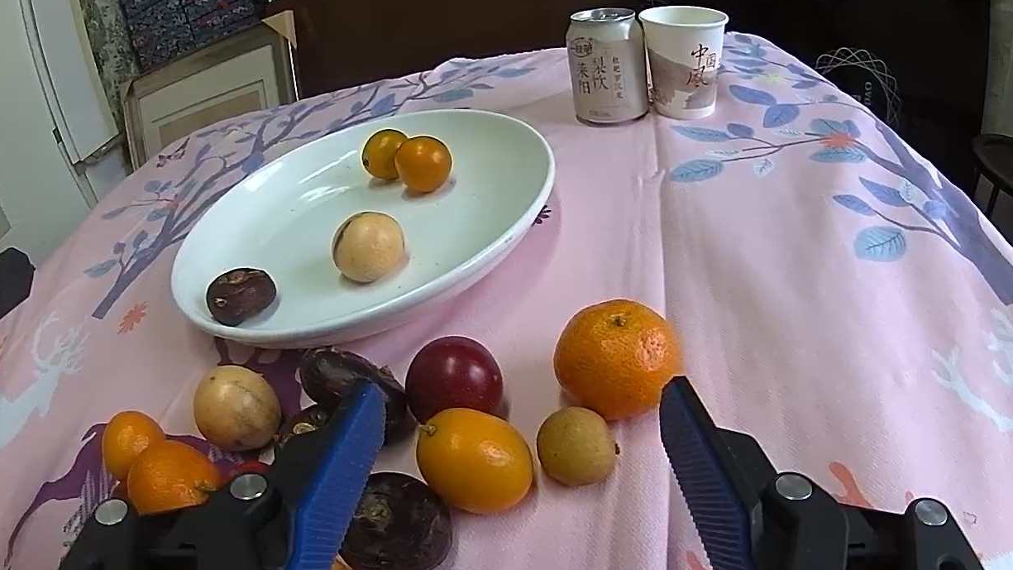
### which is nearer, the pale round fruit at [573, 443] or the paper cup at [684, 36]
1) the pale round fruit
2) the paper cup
1

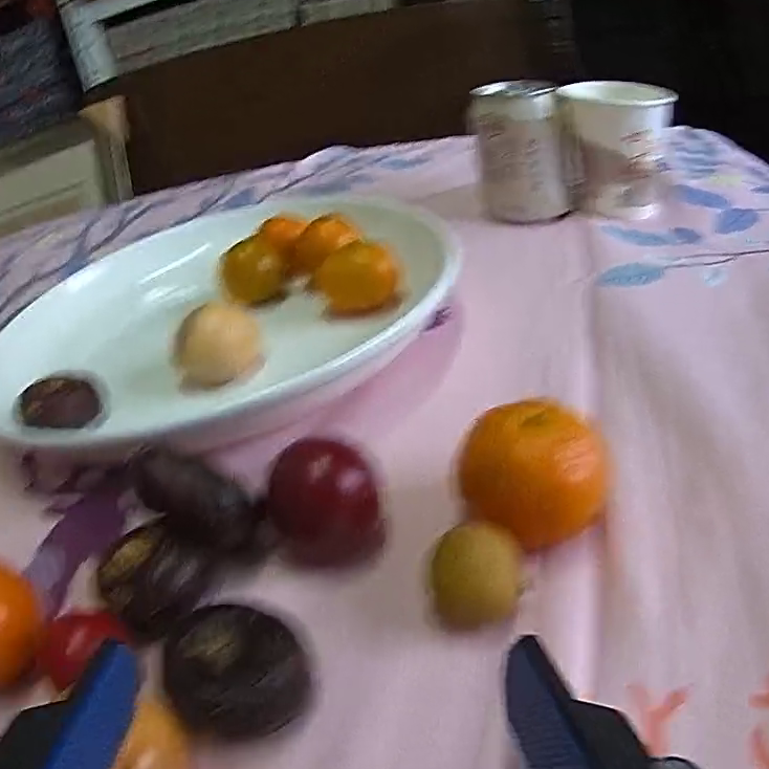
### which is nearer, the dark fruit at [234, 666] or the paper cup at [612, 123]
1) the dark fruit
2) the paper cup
1

